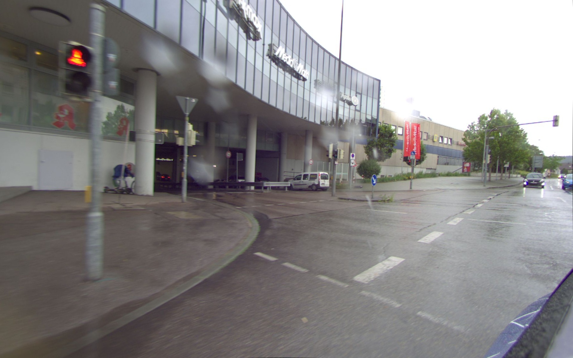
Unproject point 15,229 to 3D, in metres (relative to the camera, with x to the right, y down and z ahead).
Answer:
(-4.93, 0.96, 5.46)

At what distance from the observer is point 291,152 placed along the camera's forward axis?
37692mm

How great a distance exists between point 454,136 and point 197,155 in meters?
56.9

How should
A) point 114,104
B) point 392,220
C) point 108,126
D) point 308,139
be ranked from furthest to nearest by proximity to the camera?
point 308,139 > point 114,104 > point 108,126 > point 392,220

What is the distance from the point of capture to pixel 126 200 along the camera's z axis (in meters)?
10.5

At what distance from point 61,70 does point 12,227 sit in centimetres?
411

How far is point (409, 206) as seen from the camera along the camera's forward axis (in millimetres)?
12320

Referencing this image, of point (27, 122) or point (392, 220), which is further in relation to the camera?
point (27, 122)

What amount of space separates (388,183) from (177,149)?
2557cm

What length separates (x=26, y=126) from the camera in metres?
10.5

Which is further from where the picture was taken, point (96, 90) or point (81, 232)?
point (81, 232)

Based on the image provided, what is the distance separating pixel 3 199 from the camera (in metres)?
8.11

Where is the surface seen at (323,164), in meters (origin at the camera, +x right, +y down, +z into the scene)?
(5.23, -1.39, 38.33)

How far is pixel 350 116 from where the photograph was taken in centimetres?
3266

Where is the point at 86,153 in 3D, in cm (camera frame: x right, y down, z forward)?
(-838, -91, 1269)

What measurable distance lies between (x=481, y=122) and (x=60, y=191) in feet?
157

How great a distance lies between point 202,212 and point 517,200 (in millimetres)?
16104

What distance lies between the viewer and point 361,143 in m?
46.6

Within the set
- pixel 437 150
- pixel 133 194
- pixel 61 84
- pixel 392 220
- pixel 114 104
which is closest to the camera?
pixel 61 84

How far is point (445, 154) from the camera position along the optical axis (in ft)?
215

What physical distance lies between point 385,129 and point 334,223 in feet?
114

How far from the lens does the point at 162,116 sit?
27696 millimetres

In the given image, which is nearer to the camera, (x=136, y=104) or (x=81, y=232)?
(x=81, y=232)
